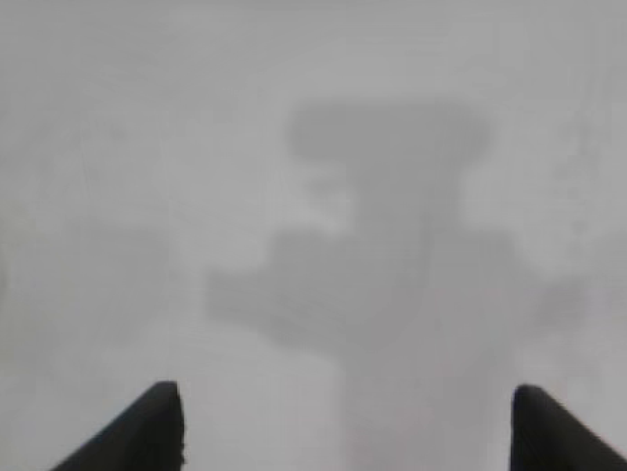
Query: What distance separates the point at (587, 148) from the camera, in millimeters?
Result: 311 millimeters
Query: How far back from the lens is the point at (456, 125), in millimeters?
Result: 308 millimeters
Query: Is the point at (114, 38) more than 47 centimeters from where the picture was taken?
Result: no
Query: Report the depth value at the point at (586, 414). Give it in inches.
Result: 12.6 inches
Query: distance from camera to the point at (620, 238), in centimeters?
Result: 31.2 centimeters
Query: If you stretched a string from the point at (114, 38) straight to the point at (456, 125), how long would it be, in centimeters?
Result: 15.4 centimeters
